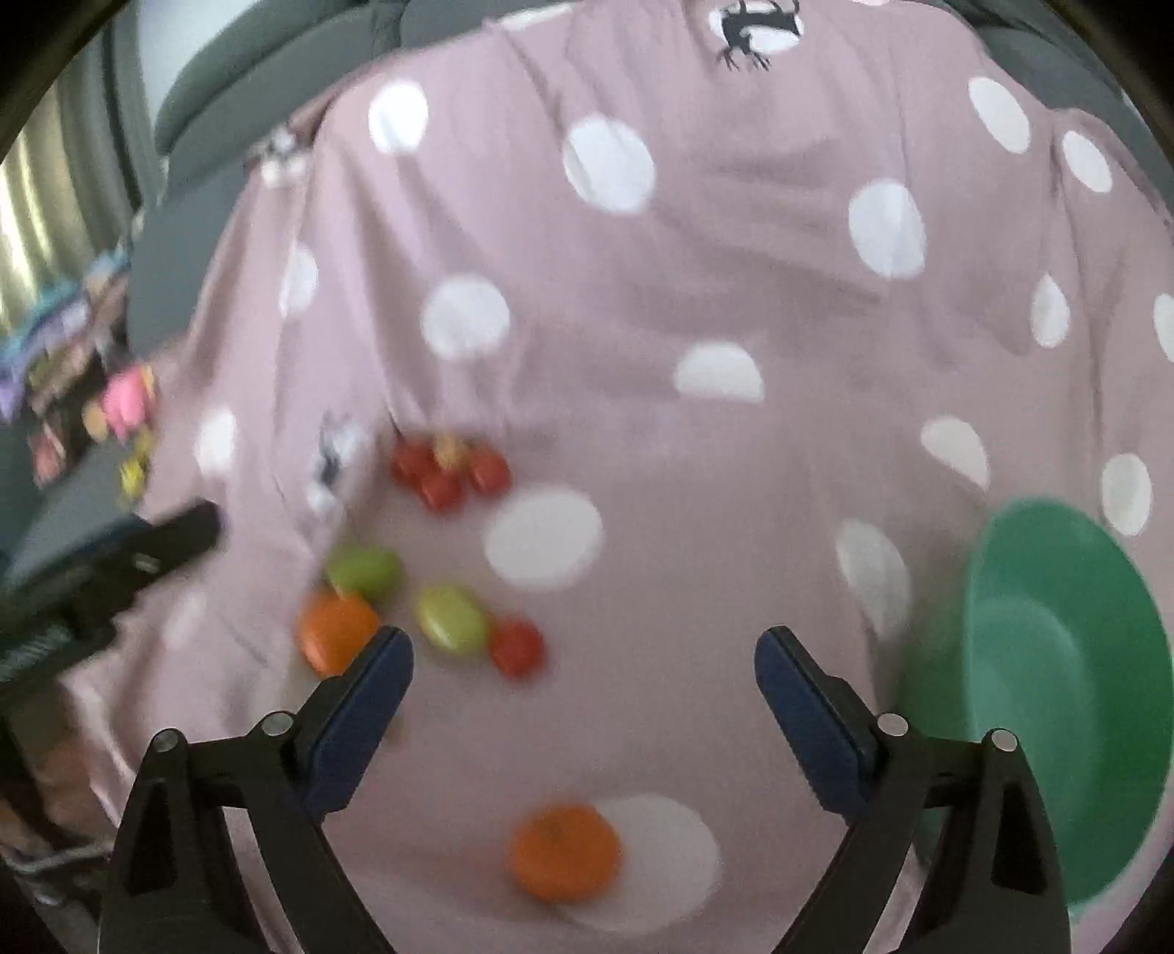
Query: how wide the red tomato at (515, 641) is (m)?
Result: Roughly 0.026m
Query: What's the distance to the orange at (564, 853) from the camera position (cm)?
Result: Roughly 12.4cm
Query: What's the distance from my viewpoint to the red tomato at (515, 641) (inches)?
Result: Roughly 7.9in
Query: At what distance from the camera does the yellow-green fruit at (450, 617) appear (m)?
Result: Roughly 0.205m
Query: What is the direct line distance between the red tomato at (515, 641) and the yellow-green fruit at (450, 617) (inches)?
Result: Roughly 1.3in
